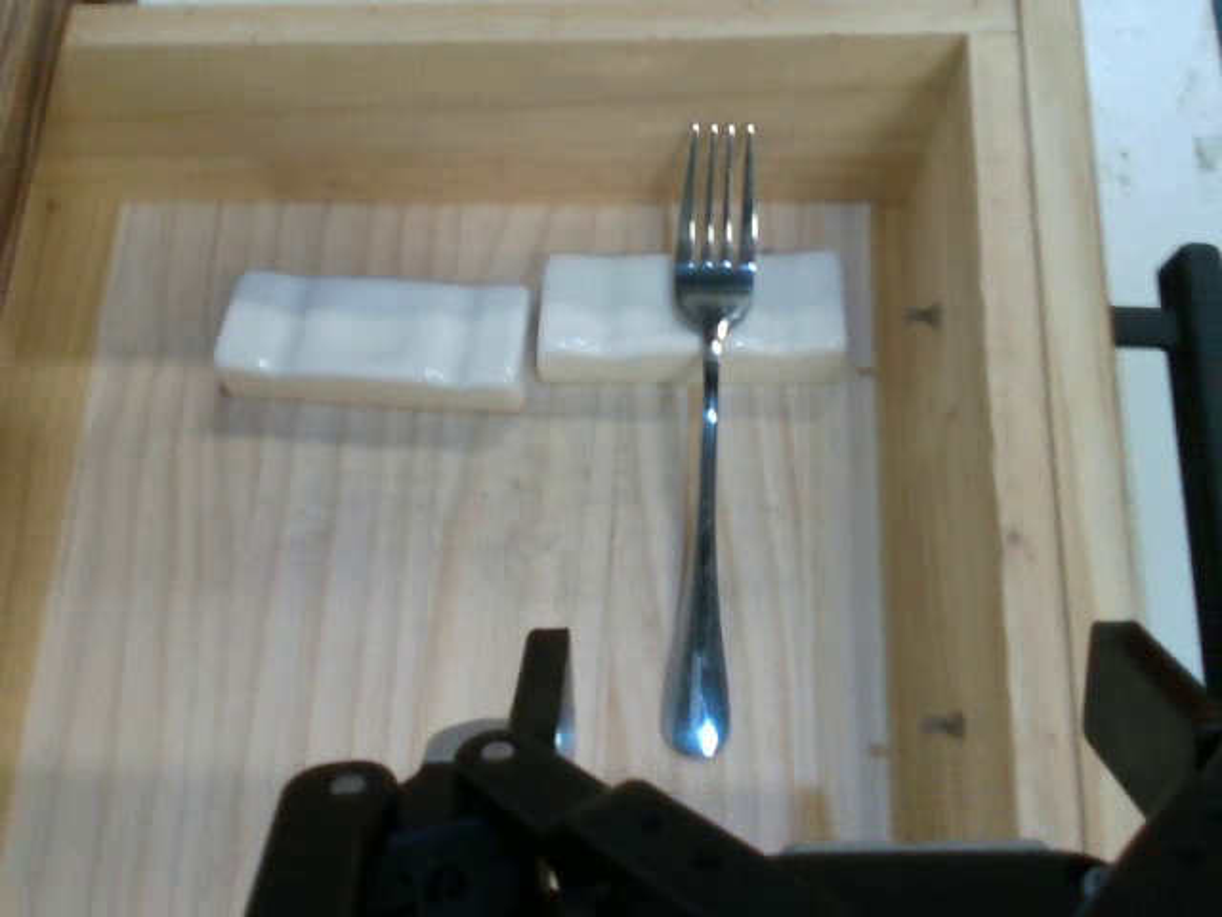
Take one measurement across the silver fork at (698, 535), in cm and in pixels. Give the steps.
Actual span ≈ 19.8 cm
Edges: (686, 754), (722, 144)
Apparent span = sqrt((722 - 686)^2 + (754 - 144)^2) = 611 px
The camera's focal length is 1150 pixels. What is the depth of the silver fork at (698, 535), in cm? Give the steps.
Distance from the camera = focal length * actual span / apparent span = 1150 * 19.8 / 611 = 37.3 cm
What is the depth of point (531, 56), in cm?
35.1
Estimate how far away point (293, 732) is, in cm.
37.1
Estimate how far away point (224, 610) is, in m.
0.38
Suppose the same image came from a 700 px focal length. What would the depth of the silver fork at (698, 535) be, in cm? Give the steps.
Distance from the camera = focal length * actual span / apparent span = 700 * 19.8 / 611 = 22.7 cm
